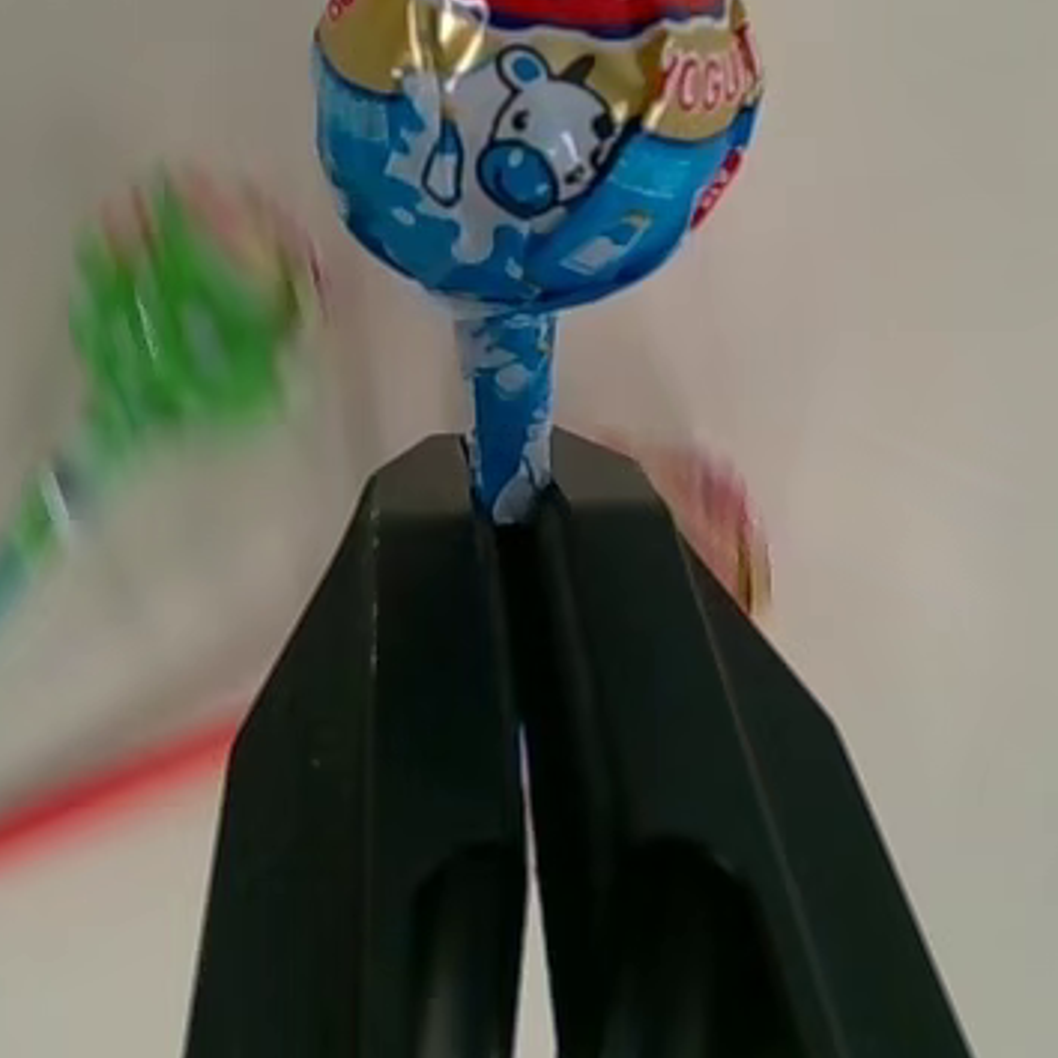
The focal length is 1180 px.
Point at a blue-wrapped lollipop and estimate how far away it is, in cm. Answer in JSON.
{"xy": [539, 121], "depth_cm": 7.1}
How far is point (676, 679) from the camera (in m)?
0.07
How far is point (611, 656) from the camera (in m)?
0.07
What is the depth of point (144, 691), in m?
0.14
